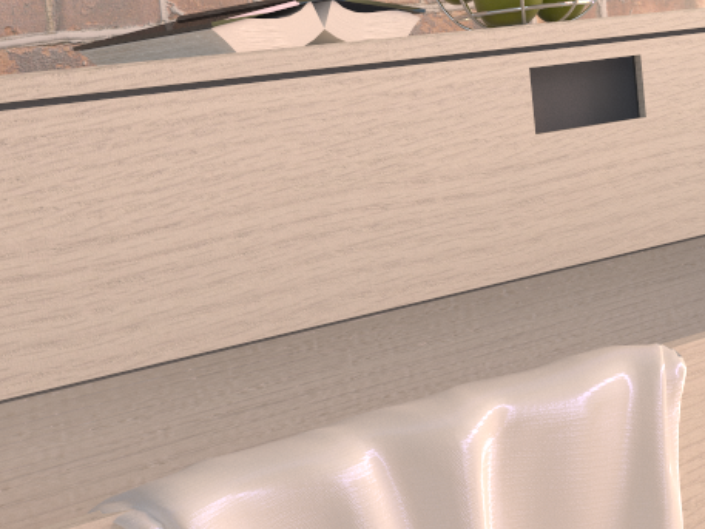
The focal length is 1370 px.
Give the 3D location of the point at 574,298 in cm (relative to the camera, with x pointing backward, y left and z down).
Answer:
(-112, -18, 3)

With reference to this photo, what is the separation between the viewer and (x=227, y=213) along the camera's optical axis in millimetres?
746

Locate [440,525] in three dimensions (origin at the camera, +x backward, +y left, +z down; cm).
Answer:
(-55, -3, 10)

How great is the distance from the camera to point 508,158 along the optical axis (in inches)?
34.4

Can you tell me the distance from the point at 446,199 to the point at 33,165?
0.27m

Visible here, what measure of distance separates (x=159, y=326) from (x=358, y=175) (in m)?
0.16

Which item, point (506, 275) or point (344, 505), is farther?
point (506, 275)

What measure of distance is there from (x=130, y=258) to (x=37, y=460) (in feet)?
0.63

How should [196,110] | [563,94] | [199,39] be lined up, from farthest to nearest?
[563,94], [199,39], [196,110]

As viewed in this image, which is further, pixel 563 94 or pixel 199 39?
pixel 563 94

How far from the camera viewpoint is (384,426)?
1.79 feet

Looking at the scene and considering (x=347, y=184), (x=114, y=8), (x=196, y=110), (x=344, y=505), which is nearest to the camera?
(x=344, y=505)

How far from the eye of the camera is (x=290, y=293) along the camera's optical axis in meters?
0.78

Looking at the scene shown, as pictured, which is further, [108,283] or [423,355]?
[423,355]

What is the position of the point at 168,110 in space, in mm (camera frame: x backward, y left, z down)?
(-722, 98, -82)

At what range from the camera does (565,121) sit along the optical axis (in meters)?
0.94

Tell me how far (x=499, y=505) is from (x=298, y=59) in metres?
0.30

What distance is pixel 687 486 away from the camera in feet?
2.17

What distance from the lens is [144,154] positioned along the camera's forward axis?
0.71 metres

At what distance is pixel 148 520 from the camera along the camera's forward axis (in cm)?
48

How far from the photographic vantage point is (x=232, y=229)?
75cm

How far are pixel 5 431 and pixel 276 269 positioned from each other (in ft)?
0.66

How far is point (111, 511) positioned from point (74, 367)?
0.74 feet
